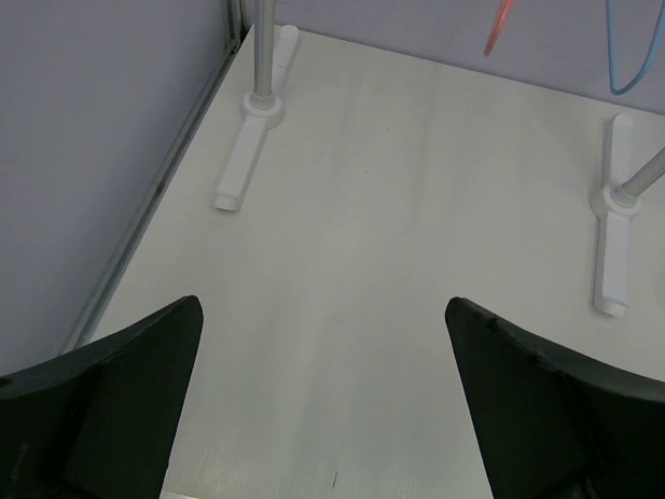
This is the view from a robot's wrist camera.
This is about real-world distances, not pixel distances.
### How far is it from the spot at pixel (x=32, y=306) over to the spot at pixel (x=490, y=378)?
It's about 451 millimetres.

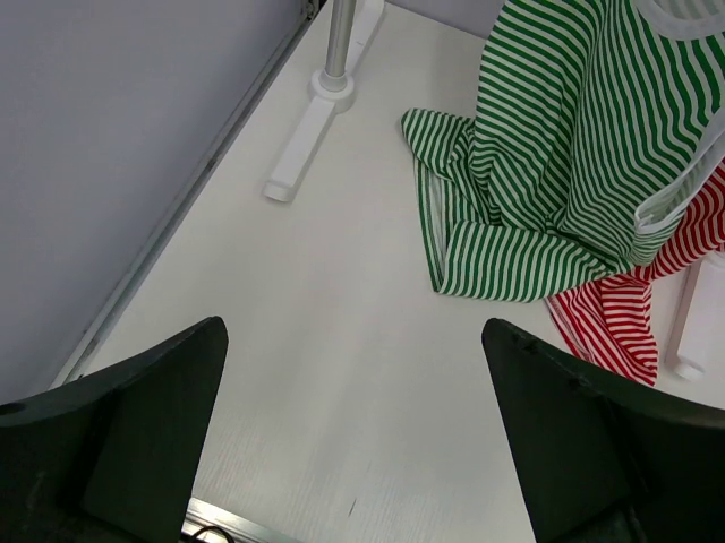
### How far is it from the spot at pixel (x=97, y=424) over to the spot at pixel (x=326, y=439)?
It's about 365 millimetres.

